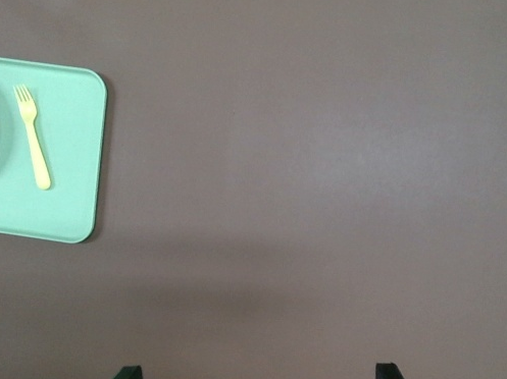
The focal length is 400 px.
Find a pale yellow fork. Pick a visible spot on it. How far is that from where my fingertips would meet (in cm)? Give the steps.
Where the fingertips would meet: pixel (260, 370), depth ≈ 16.4 cm
Pale yellow fork: pixel (26, 103), depth ≈ 60.1 cm
Forward = object depth - fingertip depth = 60.1 - 16.4 = 43.7 cm
Right of the fingertips ≈ -38.9 cm
Down from the fingertips ≈ -25.0 cm
Distance = √(forward² + right² + down²) = √(43.7² + (-38.9)² + (-25.0)²) = 63.6 cm
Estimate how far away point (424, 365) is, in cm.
60.5
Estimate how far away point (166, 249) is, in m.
0.61
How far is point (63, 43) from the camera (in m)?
0.59
